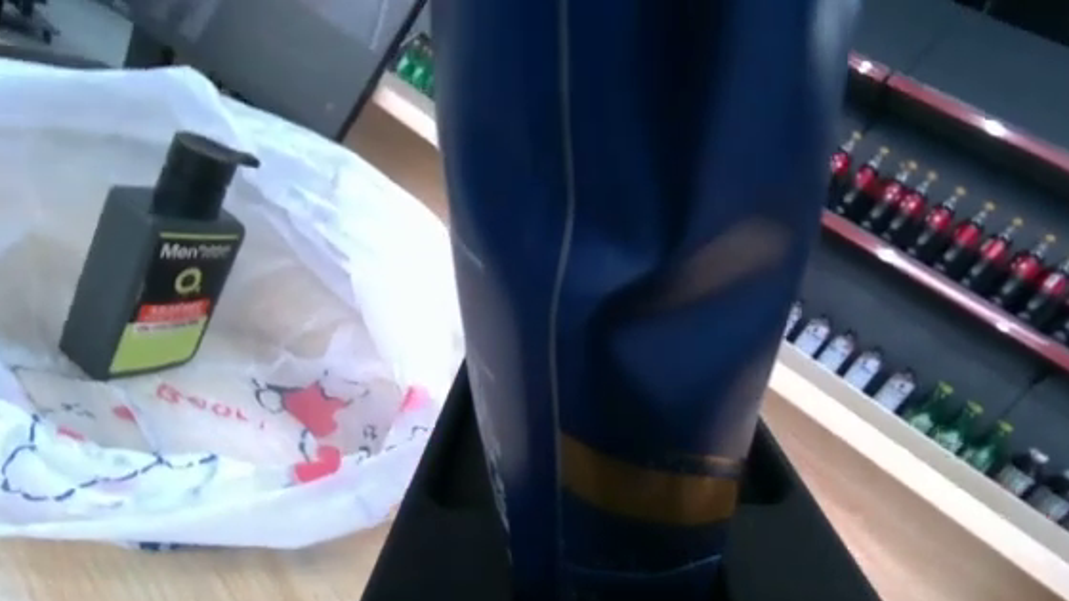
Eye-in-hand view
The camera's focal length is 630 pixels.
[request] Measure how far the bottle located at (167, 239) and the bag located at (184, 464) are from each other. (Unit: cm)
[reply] 12.7
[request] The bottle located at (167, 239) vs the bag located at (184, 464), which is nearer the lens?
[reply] bag
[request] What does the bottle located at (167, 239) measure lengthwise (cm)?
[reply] 14.3
